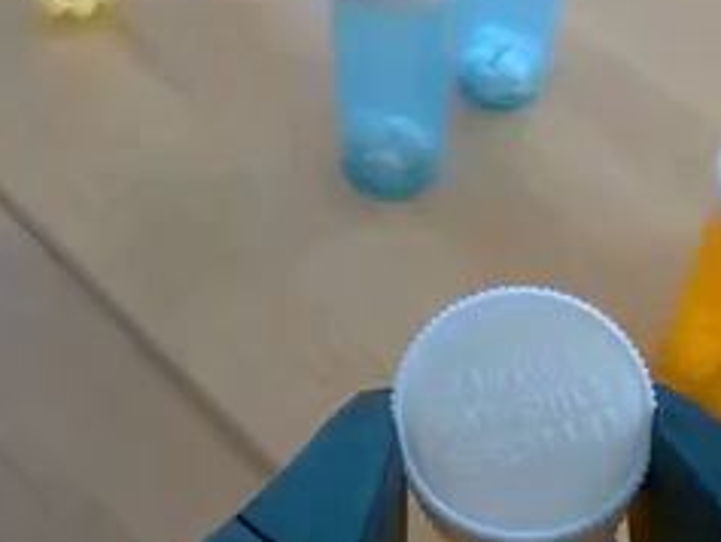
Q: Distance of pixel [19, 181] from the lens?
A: 0.230 m or so.
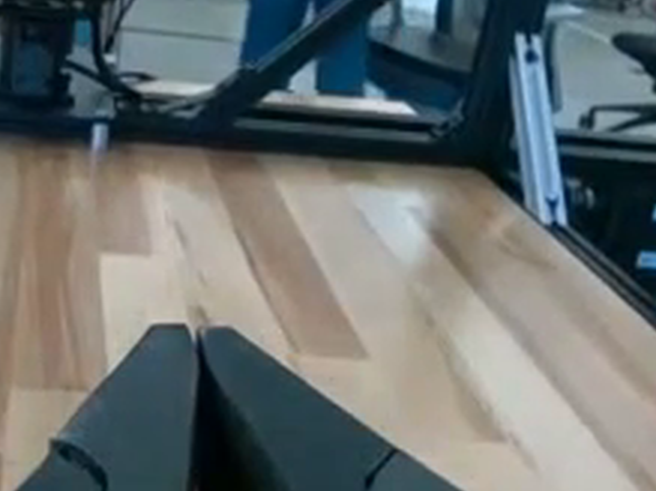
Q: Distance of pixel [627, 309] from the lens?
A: 0.622 m or so.
